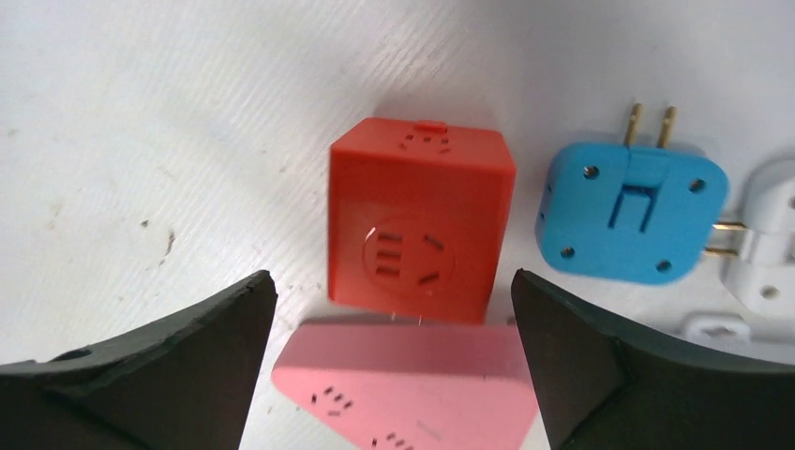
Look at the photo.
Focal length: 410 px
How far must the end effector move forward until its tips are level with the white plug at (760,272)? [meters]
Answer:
Around 0.010 m.
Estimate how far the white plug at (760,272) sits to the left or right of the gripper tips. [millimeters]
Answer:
151 mm right.
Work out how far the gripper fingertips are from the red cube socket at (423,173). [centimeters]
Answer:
Around 4.5 cm.
